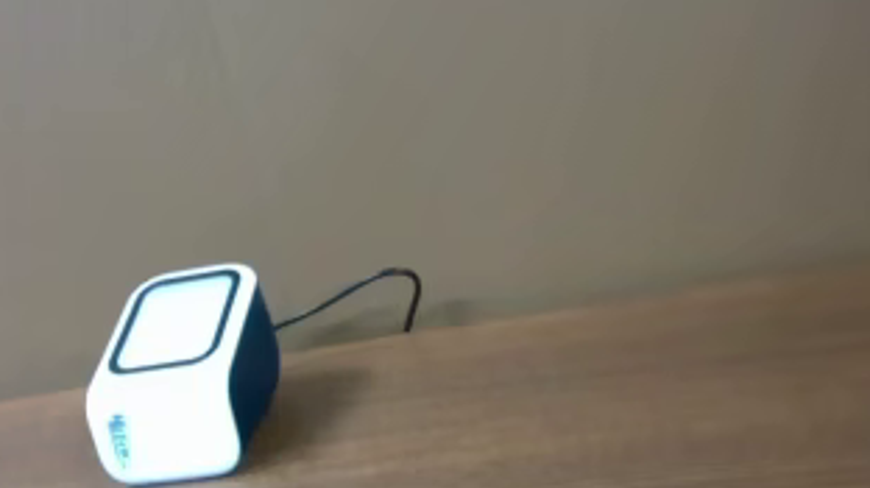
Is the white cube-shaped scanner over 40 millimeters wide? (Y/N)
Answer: Y
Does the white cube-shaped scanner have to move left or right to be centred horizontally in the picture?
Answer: right
